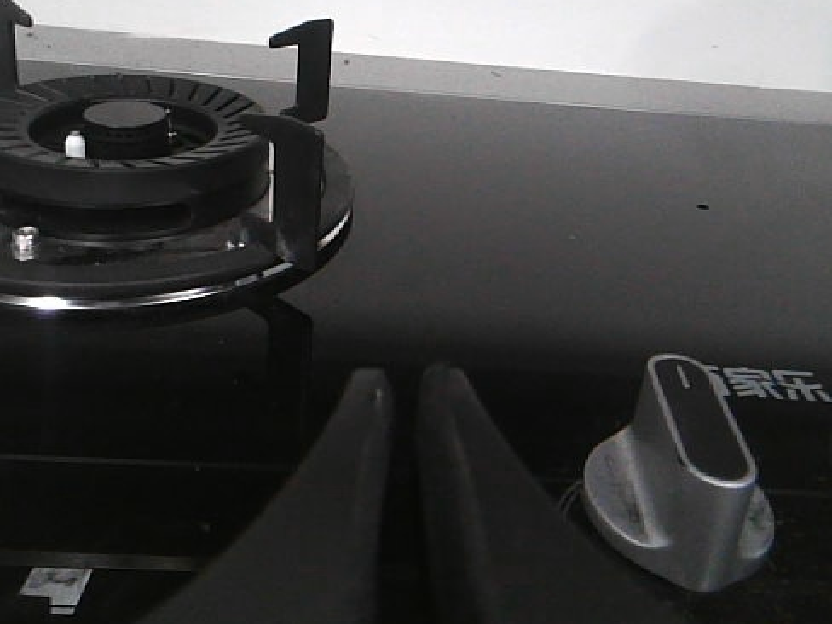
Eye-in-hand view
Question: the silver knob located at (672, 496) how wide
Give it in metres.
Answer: about 0.039 metres

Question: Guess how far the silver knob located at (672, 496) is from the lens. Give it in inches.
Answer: about 7.1 inches

